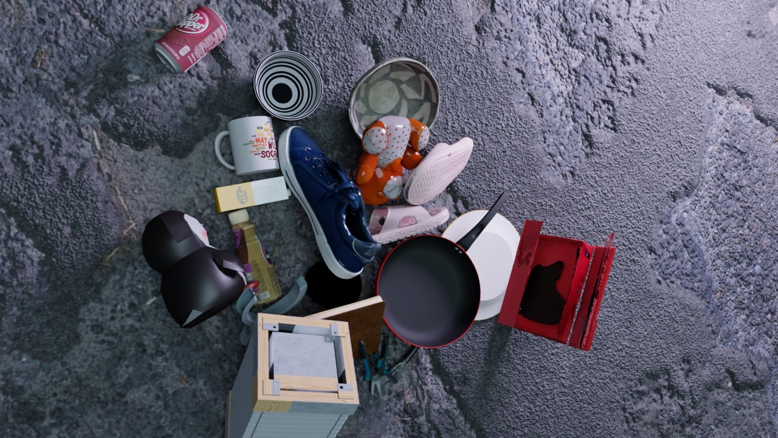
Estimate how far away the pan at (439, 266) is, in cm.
107.1
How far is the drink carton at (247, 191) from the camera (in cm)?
96.9
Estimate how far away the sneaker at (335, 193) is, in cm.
94.3
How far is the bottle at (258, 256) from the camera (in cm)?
96.6
